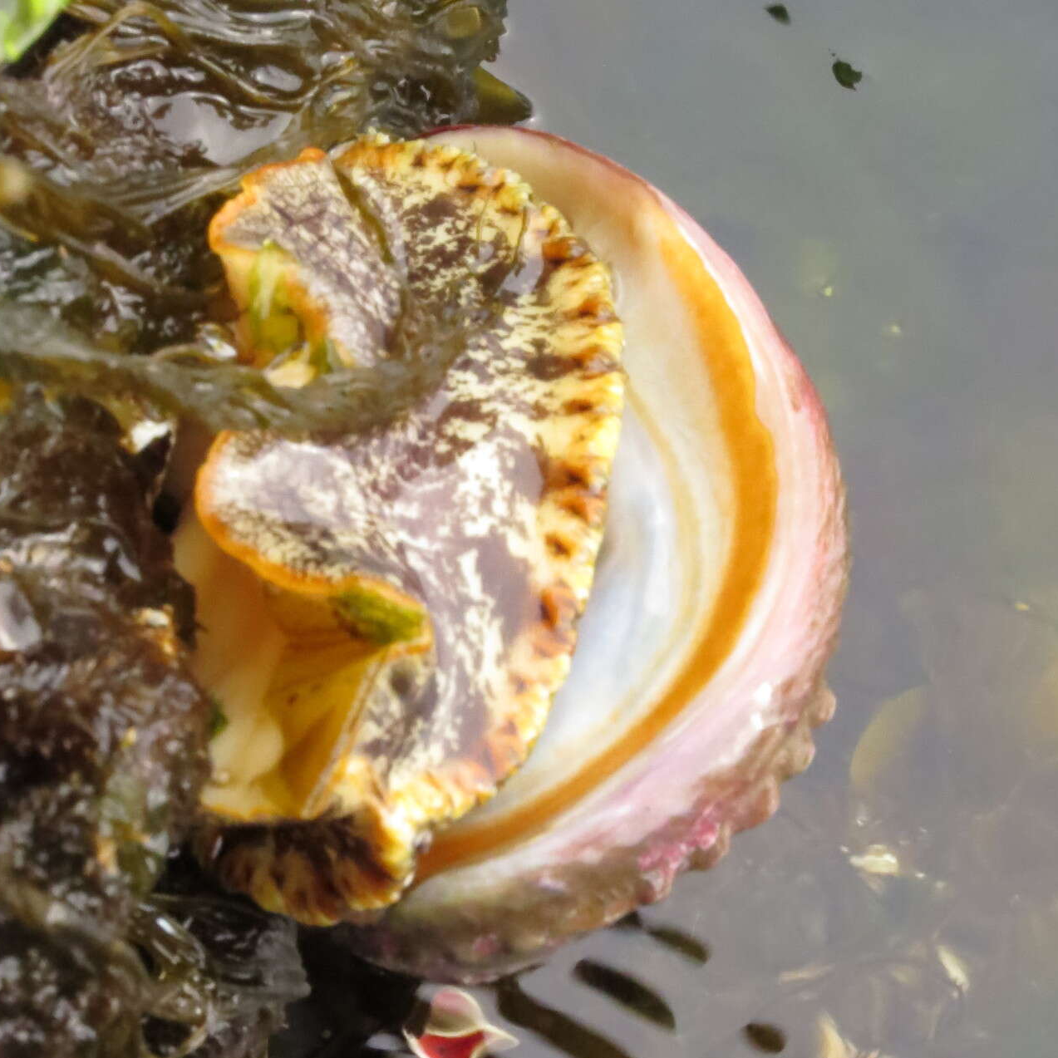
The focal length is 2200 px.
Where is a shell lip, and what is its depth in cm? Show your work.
Location: (723, 719)
Edge pixels: (539, 957), (791, 351)
Size in pixels = sqrt((791 - 539)^2 + (957 - 351)^2) = 656 px
Physical size: about 5.4 cm
Distance = focal length * physical size / size in pixels = 2200 * 5.4 / 656 = 18.1 cm
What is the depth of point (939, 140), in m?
0.216
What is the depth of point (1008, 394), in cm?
21.3
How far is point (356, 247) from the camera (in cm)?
17.3
